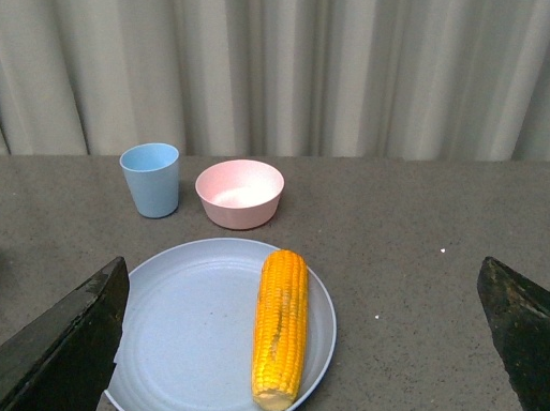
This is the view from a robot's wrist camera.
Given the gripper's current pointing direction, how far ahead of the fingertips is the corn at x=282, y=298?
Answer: Close to 21.0 centimeters.
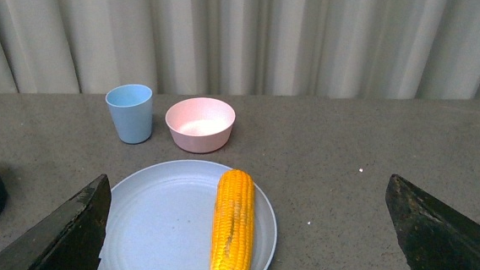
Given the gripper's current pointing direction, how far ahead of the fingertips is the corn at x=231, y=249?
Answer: Close to 15.4 centimeters.
